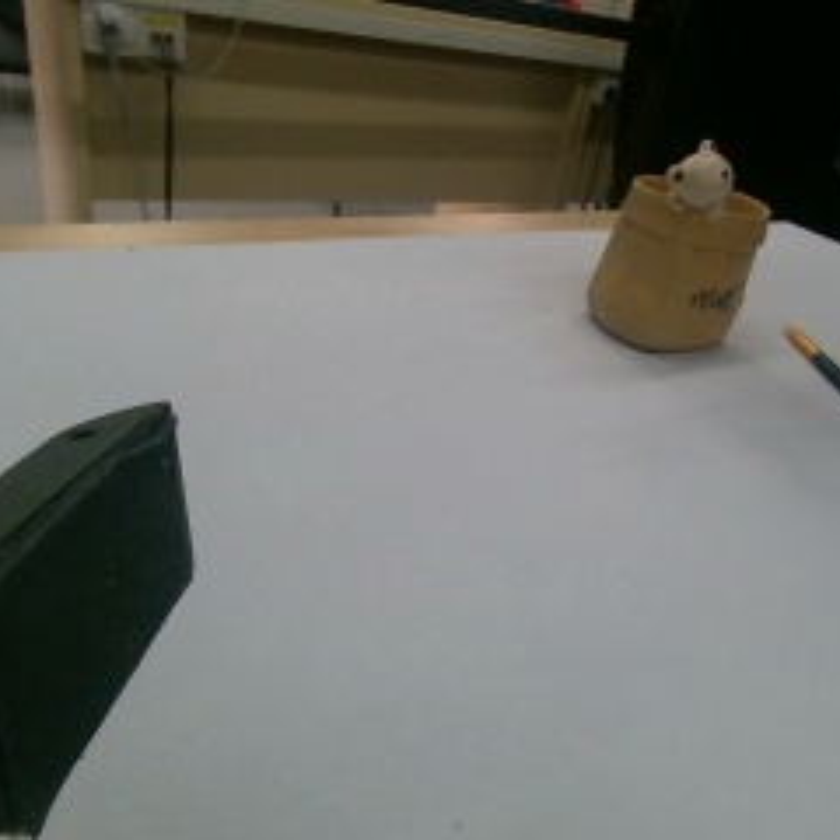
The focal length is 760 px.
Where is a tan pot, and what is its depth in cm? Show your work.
Pixel: (666, 292)
Edge pixels: (649, 346), (694, 210)
Apparent size = √((694 - 649)² + (346 - 210)²) = 143 px
Physical size ≈ 7.1 cm
Distance from the camera = focal length × physical size / apparent size = 760 × 7.1 / 143 = 37.7 cm
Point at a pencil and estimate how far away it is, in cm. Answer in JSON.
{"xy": [796, 334], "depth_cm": 45.0}
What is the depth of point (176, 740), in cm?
17.2
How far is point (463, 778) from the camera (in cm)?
17.6
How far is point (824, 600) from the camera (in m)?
0.253
